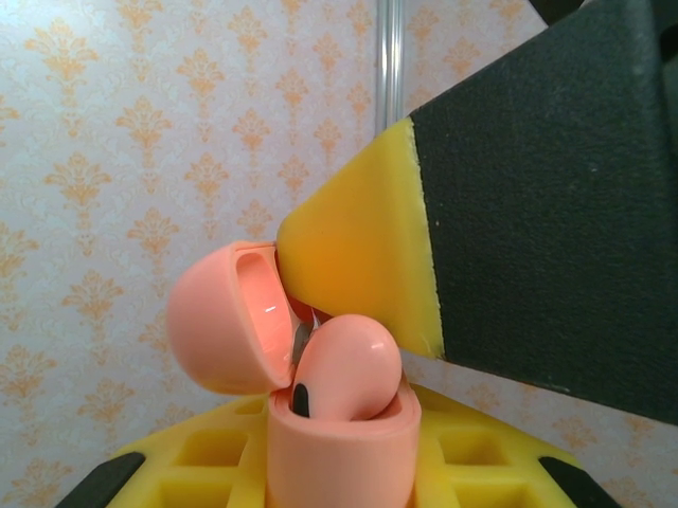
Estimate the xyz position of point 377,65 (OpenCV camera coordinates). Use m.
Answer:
(0.075, -0.327, 0.714)

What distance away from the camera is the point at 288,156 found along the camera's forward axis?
60.9 cm

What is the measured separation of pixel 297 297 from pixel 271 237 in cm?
53.4

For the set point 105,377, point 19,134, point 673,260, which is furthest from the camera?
point 105,377

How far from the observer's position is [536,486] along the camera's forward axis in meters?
0.053

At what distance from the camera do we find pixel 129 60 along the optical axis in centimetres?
43.8

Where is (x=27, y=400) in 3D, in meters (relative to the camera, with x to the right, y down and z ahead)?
(-0.307, 0.146, 0.413)

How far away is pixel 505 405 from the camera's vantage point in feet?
2.221

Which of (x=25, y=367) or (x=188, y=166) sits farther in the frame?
(x=188, y=166)

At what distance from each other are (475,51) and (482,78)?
26.23 inches

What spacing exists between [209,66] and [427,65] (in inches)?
14.35

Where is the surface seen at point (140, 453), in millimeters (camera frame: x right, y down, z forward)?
(-28, 29, 61)

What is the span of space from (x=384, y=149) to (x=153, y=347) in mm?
510

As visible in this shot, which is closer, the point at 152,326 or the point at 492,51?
the point at 152,326

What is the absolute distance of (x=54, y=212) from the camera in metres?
0.408

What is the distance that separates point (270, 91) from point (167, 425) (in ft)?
1.515

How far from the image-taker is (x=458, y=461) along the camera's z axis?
6.7 centimetres

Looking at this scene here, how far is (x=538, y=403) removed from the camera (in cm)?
63.9

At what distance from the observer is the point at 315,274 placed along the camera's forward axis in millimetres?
76

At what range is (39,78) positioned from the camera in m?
0.385

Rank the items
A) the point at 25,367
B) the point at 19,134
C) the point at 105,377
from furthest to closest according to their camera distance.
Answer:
the point at 105,377
the point at 25,367
the point at 19,134

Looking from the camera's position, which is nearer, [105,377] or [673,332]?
[673,332]

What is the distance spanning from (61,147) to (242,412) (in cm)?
43.5
